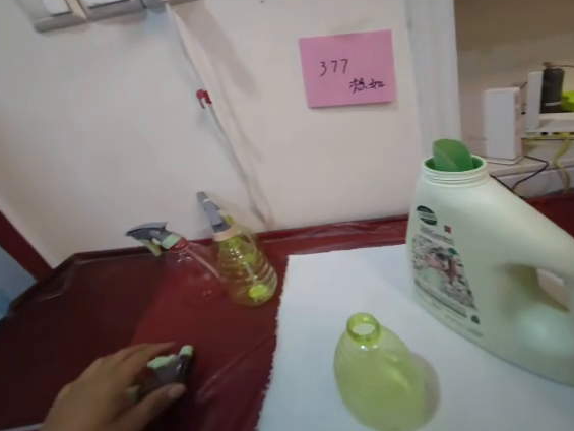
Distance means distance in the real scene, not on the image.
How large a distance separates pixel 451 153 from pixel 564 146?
482 mm

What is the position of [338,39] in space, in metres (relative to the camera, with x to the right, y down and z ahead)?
(0.075, -0.336, 0.400)

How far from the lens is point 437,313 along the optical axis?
413 millimetres

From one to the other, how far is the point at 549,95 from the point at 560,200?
15.31 inches

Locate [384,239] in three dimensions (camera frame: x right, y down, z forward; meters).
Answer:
(0.171, 0.053, 0.577)

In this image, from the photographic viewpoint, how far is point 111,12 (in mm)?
399

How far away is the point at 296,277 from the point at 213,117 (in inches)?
14.26

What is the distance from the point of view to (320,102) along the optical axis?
475mm

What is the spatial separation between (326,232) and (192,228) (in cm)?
26.6

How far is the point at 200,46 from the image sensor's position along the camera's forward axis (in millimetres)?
426

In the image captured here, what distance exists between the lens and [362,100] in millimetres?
462

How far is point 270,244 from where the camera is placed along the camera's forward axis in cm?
64.8

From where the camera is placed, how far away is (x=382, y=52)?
406 mm

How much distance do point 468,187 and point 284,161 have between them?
346mm

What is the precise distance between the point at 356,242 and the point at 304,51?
0.43 m

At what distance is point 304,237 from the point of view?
2.102 ft

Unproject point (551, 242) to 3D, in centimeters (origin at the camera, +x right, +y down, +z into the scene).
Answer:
(20.8, 2.8, 25.2)

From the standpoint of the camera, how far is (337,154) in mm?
544
